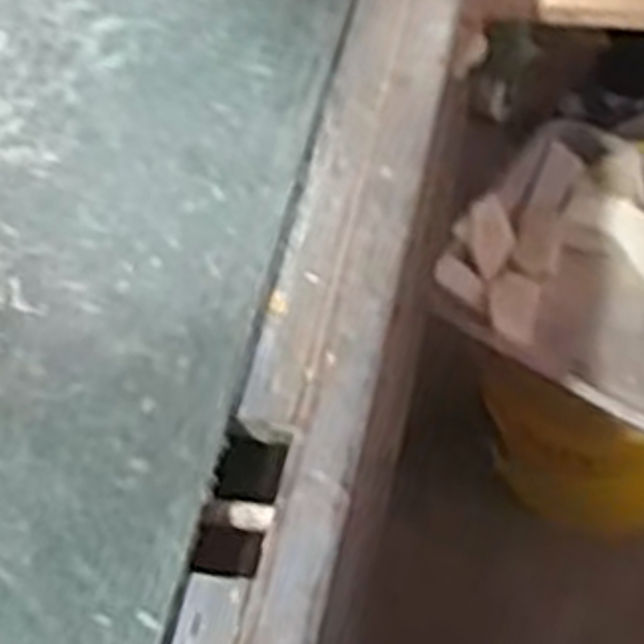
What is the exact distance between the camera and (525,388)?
5.233 feet

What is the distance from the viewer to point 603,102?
1.982 meters

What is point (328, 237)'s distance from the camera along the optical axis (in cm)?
98.2

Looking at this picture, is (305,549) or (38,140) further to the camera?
(38,140)

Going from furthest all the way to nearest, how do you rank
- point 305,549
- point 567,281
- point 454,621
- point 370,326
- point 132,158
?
point 454,621, point 567,281, point 132,158, point 370,326, point 305,549

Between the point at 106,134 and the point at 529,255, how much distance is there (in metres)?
0.512

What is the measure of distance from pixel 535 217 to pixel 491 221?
0.072 metres

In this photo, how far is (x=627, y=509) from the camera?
1.575m

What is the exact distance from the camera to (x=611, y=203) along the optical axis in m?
1.401

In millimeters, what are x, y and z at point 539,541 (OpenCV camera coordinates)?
(264, 266, 1586)

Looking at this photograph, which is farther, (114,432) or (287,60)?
(287,60)

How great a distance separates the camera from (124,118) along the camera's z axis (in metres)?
1.072

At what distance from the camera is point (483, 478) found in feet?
5.248

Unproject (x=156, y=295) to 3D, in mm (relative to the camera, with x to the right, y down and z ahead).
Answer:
(-118, -19, 960)

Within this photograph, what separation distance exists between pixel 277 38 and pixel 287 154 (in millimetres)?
128

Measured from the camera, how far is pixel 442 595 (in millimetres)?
1568

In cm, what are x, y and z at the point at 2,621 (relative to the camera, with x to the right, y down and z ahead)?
(-19.7, 18.6, 83.9)

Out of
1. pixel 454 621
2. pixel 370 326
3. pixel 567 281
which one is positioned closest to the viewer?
pixel 370 326

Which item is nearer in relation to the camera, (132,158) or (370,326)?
(370,326)

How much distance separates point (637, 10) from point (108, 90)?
1.741ft

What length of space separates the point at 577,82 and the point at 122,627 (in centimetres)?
138.8

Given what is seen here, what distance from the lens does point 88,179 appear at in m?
1.035

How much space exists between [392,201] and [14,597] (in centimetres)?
38.7
